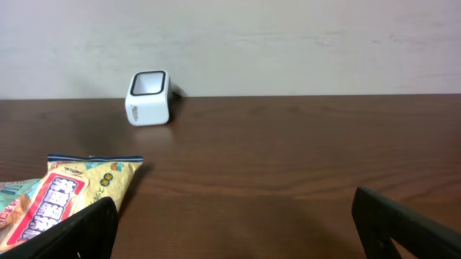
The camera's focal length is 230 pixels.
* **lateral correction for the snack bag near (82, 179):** Left
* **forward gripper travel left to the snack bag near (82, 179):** 18.0 cm
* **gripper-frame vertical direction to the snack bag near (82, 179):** Down
